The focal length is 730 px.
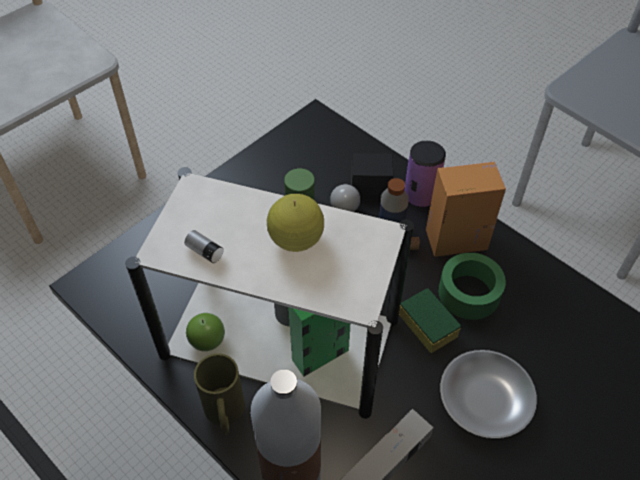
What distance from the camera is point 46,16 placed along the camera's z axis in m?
2.135

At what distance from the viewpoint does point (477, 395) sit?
1174 millimetres

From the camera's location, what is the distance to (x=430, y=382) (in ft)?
3.912

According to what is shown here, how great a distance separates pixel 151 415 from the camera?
6.159 feet

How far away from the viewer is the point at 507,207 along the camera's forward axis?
7.536 ft

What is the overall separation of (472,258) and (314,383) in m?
0.355

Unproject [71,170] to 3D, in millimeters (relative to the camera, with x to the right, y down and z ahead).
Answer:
(-811, -227, 2390)

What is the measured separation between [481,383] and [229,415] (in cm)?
40.7

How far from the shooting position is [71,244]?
7.244 feet

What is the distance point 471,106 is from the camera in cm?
257.6

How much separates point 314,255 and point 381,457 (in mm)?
320

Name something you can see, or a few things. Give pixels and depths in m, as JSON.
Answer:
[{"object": "bowl", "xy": [488, 394], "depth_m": 1.175}, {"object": "can", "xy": [423, 171], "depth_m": 1.334}]

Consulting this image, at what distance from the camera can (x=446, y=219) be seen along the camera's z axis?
1259 millimetres

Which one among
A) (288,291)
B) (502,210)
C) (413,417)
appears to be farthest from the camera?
(502,210)

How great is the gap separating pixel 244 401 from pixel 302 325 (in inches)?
7.73

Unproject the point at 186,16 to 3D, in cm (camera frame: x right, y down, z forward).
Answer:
(-52.6, -88.1, 288.7)

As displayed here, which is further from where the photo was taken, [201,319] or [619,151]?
[619,151]

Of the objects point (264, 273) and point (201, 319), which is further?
point (201, 319)
